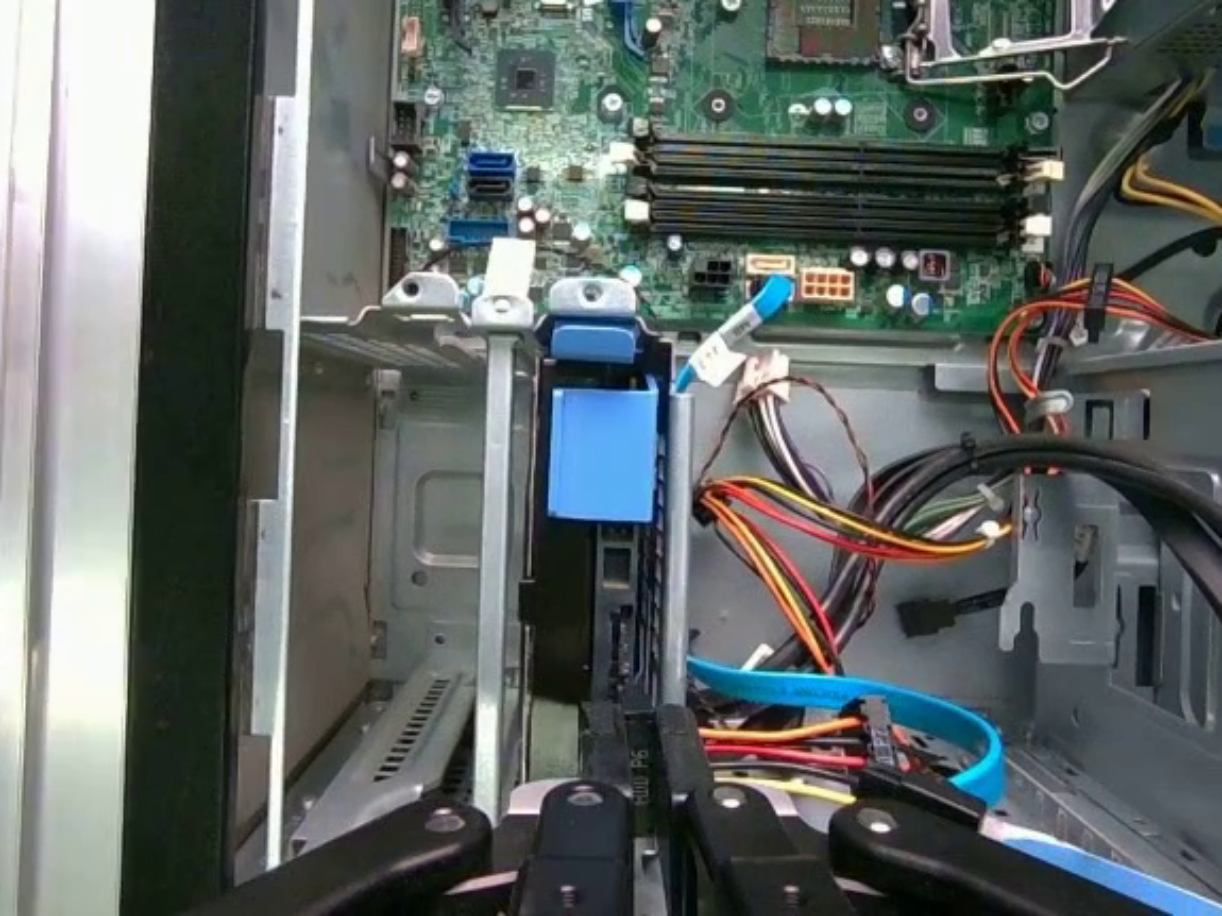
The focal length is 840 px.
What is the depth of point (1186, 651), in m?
0.298
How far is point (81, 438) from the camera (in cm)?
32.8
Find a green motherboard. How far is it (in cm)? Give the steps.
Pixel: (659, 92)
Endpoints: (395, 109), (1053, 115)
Span in the image = √((1053 − 395)² + (115 − 109)²) = 658 px
Physical span ≈ 24.4 cm
Depth = focal length × physical span / span in the image = 840 × 24.4 / 658 = 31.1 cm
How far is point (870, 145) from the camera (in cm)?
30.7
